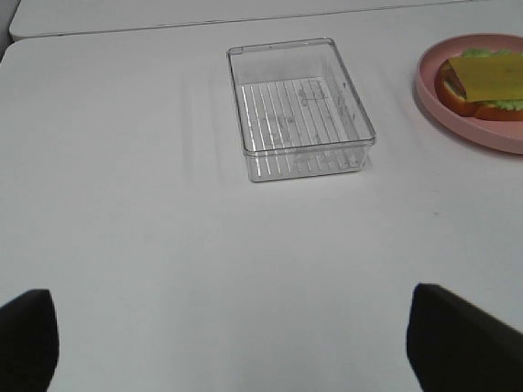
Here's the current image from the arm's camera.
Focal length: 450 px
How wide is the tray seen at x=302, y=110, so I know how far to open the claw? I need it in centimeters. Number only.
14.3

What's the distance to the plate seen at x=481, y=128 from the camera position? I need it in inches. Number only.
18.9

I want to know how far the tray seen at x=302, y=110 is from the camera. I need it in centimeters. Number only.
55.6

